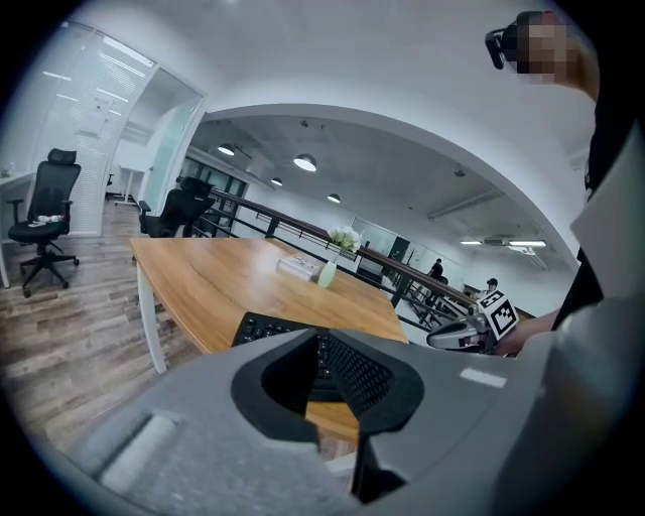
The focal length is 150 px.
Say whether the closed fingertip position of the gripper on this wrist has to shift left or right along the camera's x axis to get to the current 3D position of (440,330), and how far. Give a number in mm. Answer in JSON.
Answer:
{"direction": "right", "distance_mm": 270}

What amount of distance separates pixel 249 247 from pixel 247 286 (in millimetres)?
403

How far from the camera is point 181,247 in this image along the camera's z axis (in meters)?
0.454

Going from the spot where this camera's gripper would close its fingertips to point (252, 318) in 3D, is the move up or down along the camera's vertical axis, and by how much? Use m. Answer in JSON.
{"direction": "down", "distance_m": 0.074}

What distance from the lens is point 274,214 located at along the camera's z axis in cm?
135.0

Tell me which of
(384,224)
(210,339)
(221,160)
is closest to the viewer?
(210,339)

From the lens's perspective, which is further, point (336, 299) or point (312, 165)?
point (312, 165)

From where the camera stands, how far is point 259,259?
27.20 inches

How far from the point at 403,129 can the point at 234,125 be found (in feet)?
15.892

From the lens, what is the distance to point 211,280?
1.252 feet

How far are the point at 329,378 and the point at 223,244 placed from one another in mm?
716

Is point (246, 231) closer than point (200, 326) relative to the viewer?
No

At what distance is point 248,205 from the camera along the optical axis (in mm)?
1428

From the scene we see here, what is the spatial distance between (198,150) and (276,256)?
5.117 metres

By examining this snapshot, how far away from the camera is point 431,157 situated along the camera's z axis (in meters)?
2.448

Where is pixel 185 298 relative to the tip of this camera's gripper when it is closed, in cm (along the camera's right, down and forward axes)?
(-32.0, 4.6, 16.3)

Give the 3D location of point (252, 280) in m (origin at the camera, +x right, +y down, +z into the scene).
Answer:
(-0.238, 0.087, 0.492)

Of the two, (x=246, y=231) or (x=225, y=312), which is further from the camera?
(x=246, y=231)

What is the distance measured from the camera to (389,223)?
18.566ft

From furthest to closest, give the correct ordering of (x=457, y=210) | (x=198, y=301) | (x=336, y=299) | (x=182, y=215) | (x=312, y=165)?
(x=457, y=210), (x=312, y=165), (x=182, y=215), (x=336, y=299), (x=198, y=301)

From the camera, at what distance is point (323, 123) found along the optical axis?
2743 mm

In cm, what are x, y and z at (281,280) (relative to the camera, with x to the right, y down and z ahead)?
(-16.0, 10.1, 59.1)

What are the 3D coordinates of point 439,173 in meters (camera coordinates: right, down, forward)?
(2.764, -1.918, 2.770)

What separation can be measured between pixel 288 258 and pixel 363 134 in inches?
135.26

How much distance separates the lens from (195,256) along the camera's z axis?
45.0cm

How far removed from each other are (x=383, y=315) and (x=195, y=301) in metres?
0.713

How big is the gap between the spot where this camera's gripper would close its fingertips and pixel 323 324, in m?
0.356
